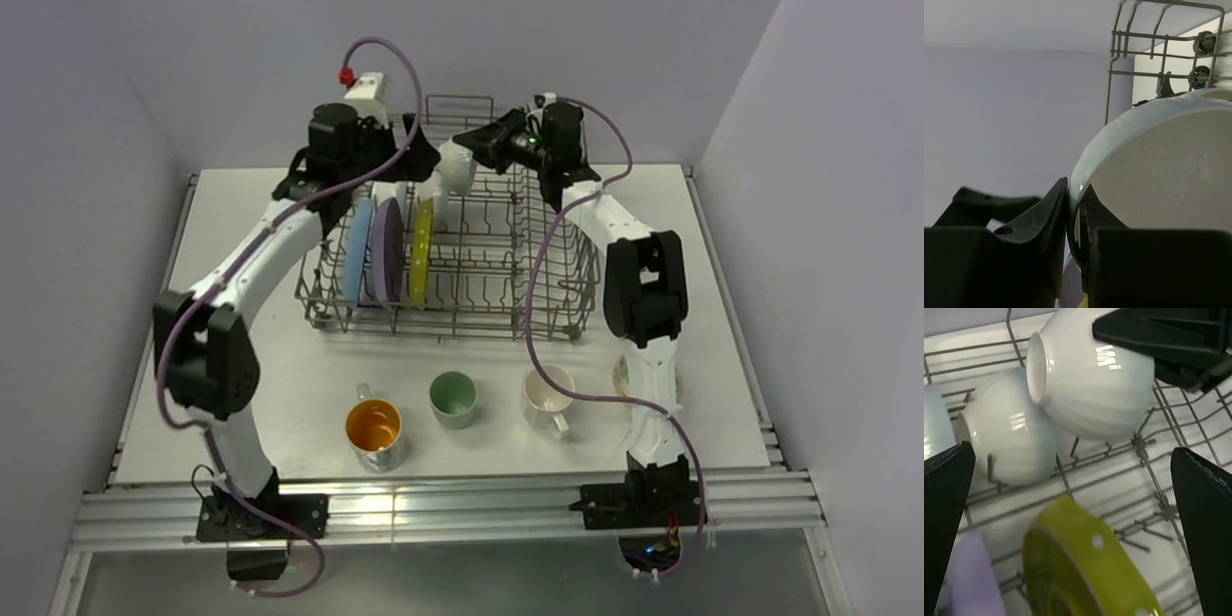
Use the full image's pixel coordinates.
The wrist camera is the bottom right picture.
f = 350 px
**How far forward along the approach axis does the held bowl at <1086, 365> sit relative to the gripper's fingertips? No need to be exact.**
9 centimetres.

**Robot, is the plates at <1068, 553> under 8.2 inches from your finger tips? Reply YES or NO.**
YES.

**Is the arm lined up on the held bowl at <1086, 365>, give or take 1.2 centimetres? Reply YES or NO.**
NO.

